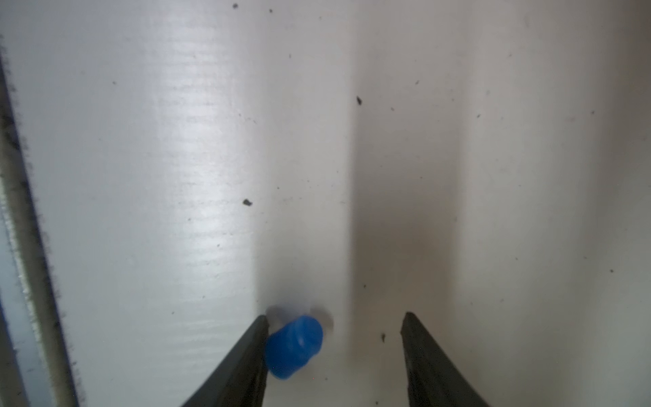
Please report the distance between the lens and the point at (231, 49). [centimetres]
About 8.1 centimetres from the camera.
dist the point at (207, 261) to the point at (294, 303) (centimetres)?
The distance is about 4.1 centimetres.
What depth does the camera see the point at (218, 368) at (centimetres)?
Around 6.7 centimetres.
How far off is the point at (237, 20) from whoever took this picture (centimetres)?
8.0 centimetres, roughly.
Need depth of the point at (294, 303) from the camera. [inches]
Depth: 4.1 inches.
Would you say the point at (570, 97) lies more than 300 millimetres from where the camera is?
No
